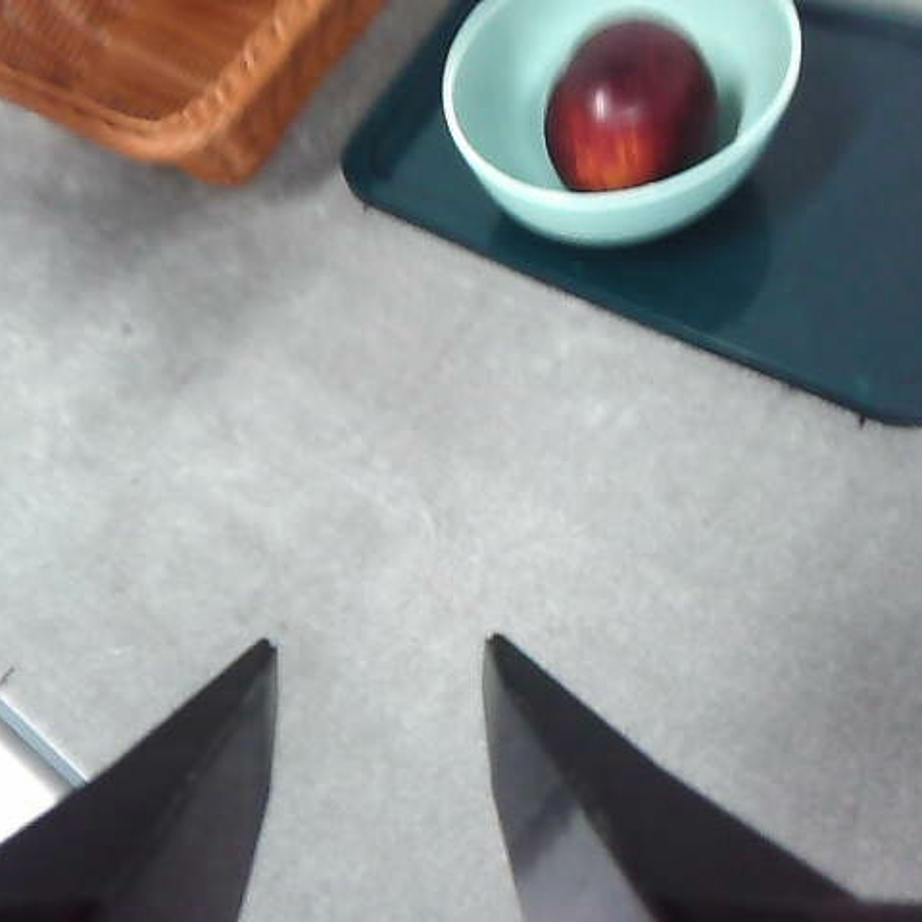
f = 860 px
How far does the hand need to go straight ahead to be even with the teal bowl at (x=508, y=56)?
274 mm.
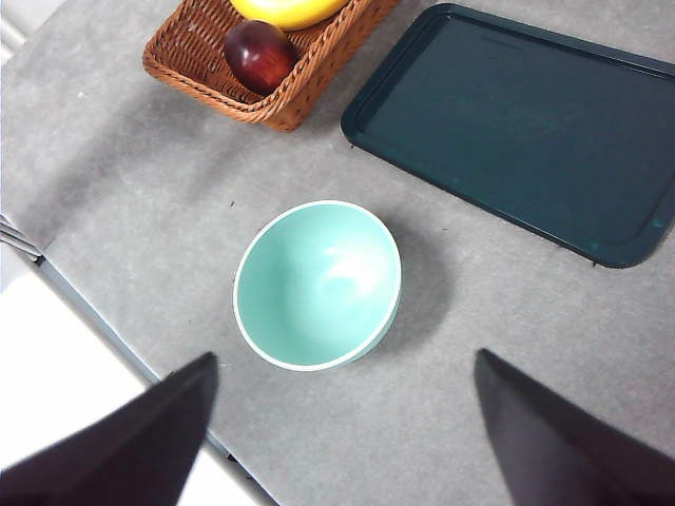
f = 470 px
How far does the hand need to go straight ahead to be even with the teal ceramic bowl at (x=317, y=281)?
240 mm.
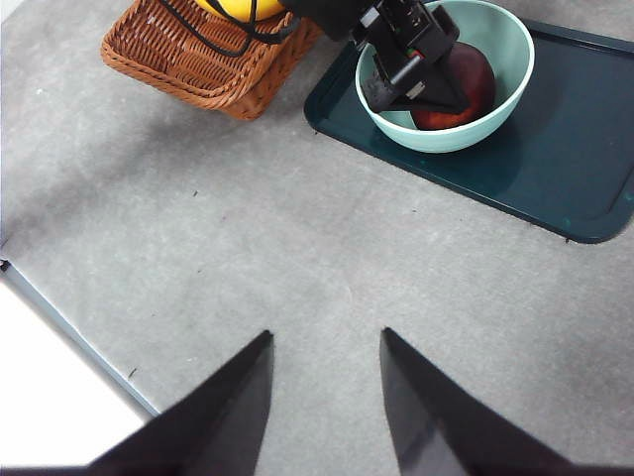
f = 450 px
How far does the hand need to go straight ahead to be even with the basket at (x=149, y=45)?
399 mm.
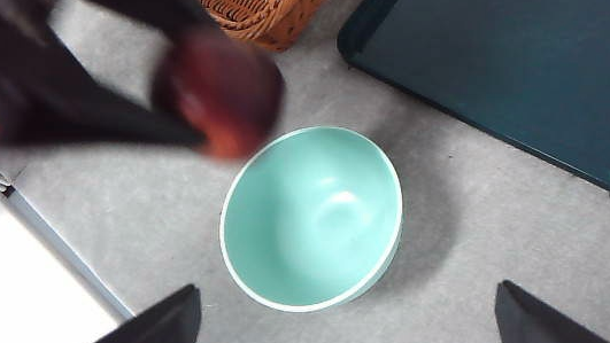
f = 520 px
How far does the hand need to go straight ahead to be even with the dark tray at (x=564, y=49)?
272 mm.
